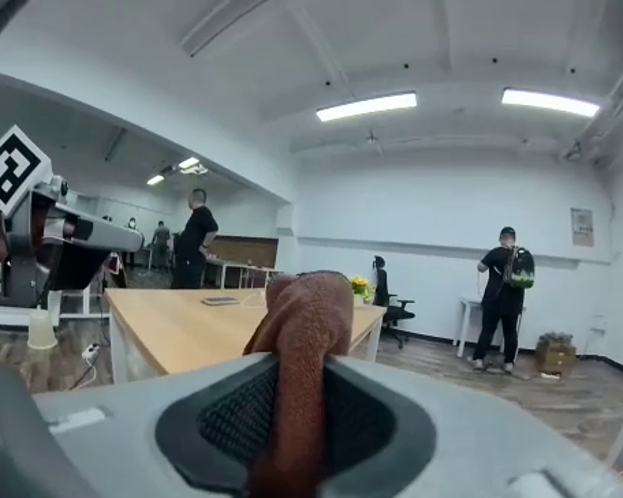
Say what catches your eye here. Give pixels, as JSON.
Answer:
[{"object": "folded wad", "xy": [302, 351]}]

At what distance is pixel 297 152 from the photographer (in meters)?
3.77

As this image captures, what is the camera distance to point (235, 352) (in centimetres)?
39.4

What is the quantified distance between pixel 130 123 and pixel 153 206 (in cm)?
508.1

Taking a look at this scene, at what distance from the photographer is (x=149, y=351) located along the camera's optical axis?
30.3 cm

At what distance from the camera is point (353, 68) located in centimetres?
210.5

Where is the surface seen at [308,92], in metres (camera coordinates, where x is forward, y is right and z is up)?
(2.608, -0.030, 2.307)

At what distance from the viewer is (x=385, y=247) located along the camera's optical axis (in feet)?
10.84

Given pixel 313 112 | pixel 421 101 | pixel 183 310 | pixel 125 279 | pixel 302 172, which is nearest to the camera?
pixel 183 310

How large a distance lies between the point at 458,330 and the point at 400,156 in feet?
9.57

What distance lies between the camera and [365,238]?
3.42 meters

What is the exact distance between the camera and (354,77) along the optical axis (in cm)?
220.3

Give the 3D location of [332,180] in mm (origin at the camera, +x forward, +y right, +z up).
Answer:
(3794, 406, 1294)

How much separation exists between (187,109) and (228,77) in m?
0.91

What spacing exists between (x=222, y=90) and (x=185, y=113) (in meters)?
0.74

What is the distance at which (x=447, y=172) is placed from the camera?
2.81 meters

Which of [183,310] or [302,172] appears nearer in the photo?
[183,310]

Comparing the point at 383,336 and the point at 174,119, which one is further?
the point at 383,336
